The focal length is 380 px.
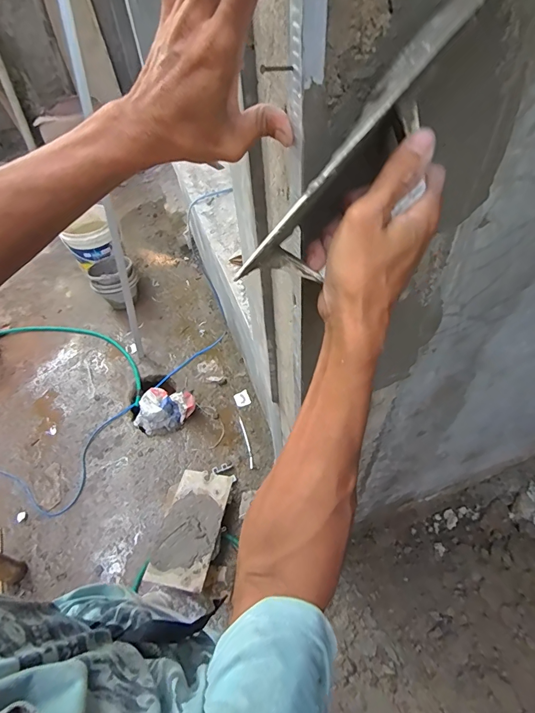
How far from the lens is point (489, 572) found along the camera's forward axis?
1.236 metres

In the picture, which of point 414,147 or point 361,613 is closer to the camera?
point 414,147

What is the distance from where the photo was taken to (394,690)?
109.9cm

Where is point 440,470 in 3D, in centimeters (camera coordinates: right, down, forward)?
(49.2, 32.5, 109.0)

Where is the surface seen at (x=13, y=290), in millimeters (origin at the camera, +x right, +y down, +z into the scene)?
(-1619, -419, 2436)

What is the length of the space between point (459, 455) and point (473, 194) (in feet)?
2.799

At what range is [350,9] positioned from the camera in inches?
9.27

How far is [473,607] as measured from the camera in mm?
1189

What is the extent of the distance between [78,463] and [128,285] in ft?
3.032

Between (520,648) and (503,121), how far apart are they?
1.418 metres

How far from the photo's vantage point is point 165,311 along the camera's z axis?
2245mm

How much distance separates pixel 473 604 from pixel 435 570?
131mm

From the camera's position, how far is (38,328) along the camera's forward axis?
219.0 cm

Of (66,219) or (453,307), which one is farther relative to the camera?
(453,307)

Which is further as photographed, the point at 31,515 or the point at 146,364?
the point at 146,364

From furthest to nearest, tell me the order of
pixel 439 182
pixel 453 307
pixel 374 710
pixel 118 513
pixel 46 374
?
pixel 46 374 → pixel 118 513 → pixel 374 710 → pixel 453 307 → pixel 439 182

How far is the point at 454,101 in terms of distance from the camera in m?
0.296

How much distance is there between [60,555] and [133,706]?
1.419 meters

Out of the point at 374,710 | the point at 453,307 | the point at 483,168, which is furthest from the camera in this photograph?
the point at 374,710

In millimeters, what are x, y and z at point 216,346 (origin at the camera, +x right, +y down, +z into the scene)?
(-268, -54, 2013)

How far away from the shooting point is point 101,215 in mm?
2215

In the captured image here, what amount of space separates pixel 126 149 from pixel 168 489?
4.611 feet

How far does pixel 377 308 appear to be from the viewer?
253 millimetres
